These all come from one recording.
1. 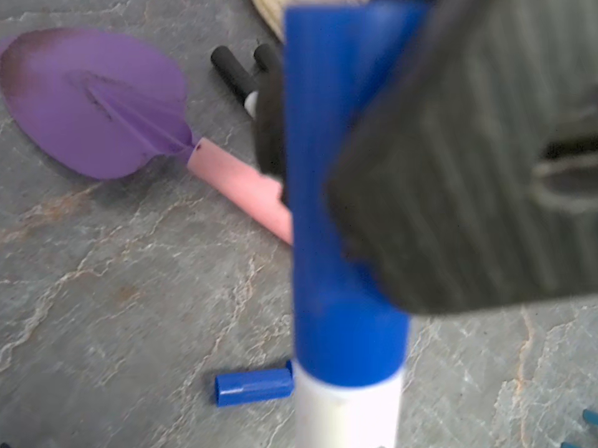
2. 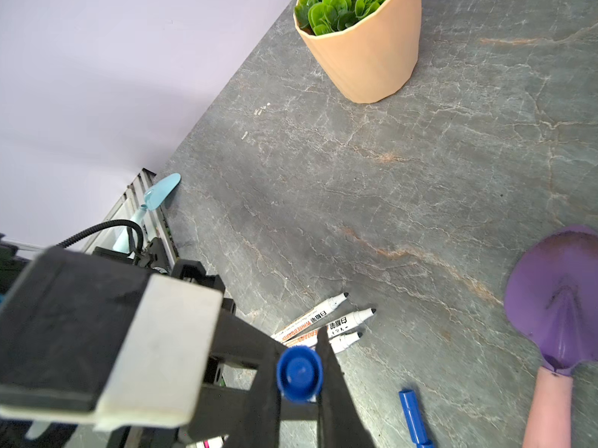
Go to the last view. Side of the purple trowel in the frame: right.
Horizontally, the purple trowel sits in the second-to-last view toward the left.
